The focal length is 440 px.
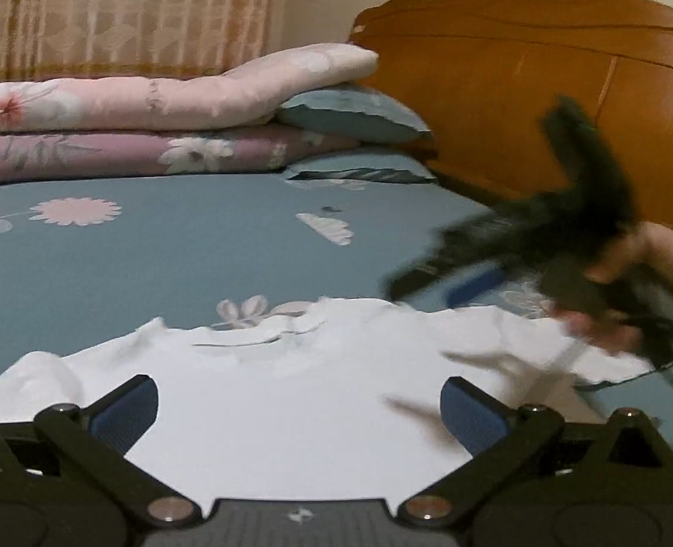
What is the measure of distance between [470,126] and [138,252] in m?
0.915

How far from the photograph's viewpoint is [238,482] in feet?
0.771

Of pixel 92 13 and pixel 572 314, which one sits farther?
pixel 92 13

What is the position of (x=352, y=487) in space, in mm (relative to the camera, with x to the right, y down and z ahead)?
(12, 131, 247)

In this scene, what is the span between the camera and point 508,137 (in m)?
0.981

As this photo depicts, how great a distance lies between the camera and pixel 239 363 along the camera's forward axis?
0.342 m

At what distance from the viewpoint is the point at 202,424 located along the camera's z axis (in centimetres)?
27.2

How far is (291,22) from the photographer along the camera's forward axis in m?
2.180

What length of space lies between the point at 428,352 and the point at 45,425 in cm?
35.9

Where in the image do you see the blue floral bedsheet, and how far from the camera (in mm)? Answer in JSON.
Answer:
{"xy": [164, 262], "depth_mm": 484}

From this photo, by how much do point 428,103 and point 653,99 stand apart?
0.674 metres

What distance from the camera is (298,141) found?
101.6 centimetres

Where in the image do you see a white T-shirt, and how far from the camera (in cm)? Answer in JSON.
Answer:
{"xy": [299, 427], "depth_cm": 28.9}

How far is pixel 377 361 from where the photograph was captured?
0.376 meters

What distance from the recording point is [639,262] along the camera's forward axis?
0.673ft

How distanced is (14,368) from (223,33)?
2.300m

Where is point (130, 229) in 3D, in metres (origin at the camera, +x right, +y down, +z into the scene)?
(-0.283, -0.062, 0.558)

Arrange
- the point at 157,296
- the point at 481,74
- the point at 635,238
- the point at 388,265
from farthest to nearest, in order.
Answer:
the point at 481,74 → the point at 388,265 → the point at 157,296 → the point at 635,238

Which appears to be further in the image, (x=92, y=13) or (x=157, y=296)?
(x=92, y=13)
